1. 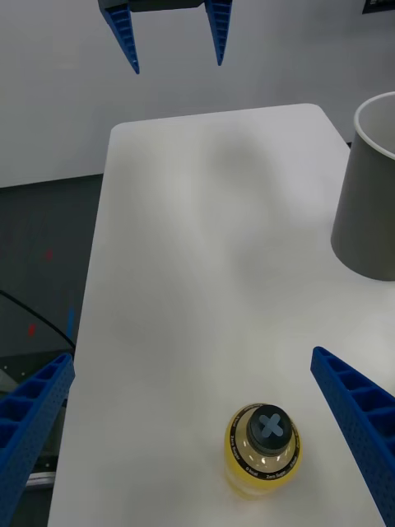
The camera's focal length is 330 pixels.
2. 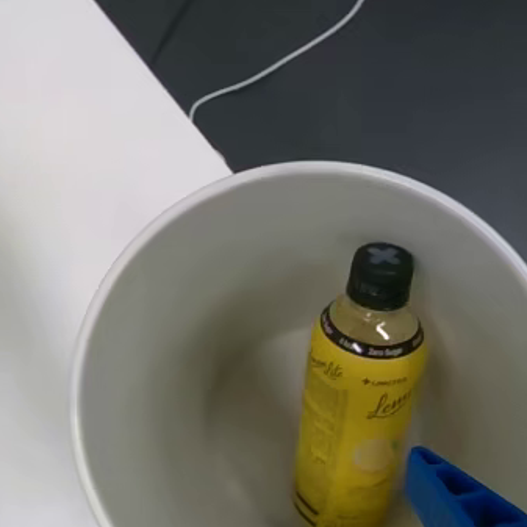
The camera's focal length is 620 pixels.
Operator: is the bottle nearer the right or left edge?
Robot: right
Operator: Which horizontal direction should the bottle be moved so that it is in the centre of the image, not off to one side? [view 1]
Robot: left
